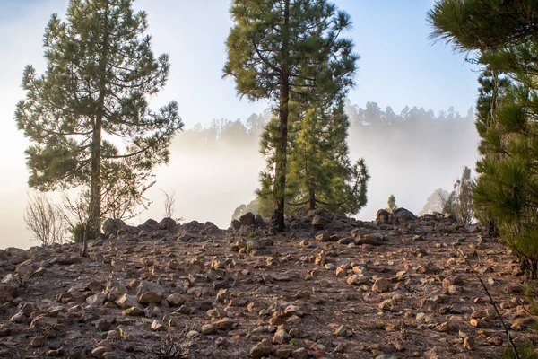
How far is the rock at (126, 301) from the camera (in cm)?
487.1
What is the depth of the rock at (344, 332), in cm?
422.7
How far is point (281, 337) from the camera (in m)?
4.020
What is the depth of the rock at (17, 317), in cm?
441.8
